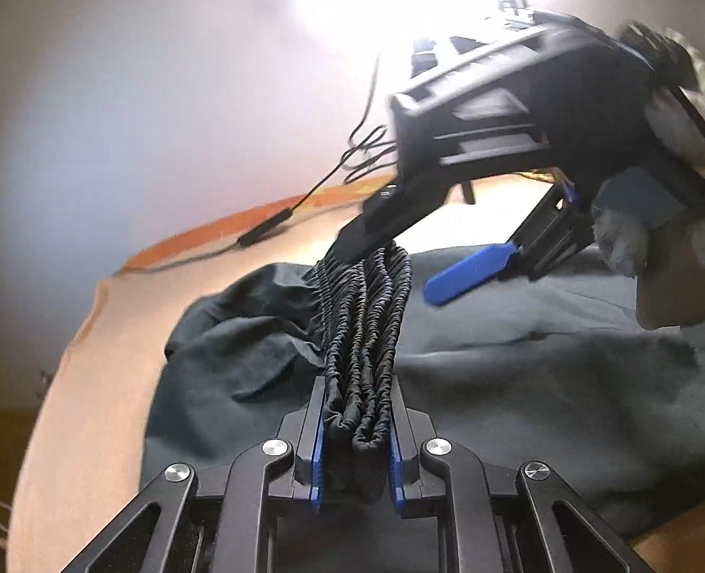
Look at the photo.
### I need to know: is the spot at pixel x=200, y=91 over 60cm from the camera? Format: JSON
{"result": false}

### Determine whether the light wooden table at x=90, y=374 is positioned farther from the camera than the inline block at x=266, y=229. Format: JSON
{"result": false}

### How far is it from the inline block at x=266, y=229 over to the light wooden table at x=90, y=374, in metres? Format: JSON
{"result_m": 0.222}

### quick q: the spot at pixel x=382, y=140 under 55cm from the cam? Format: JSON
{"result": true}

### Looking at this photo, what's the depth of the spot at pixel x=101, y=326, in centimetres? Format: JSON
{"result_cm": 25.7}

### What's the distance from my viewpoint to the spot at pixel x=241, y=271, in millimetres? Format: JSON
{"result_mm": 272}

